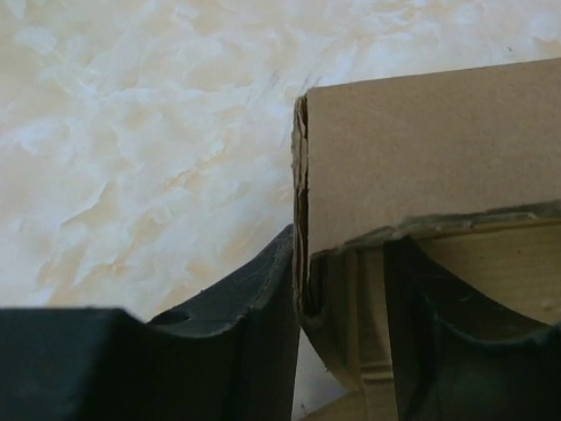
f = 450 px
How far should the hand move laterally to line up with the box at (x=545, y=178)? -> 1.8 inches to the right.
